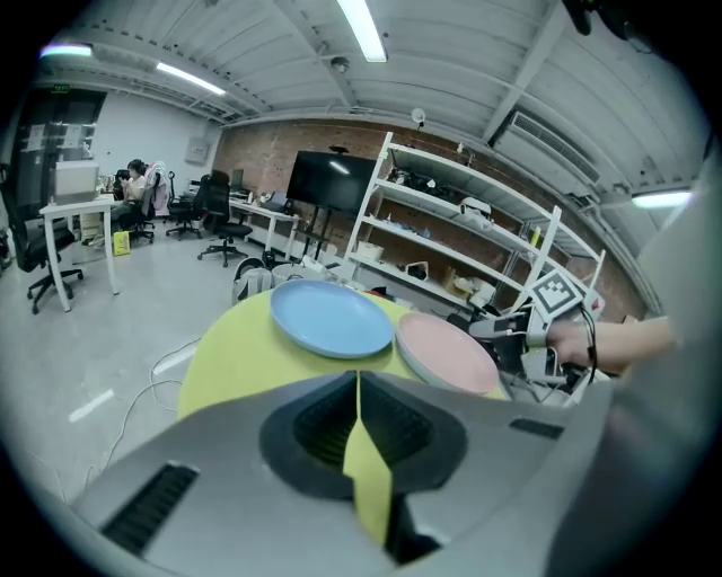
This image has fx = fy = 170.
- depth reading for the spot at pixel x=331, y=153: 178.5 centimetres
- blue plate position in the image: x=331, y=318
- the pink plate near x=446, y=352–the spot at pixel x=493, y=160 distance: 274.8 centimetres
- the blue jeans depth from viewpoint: Not in frame
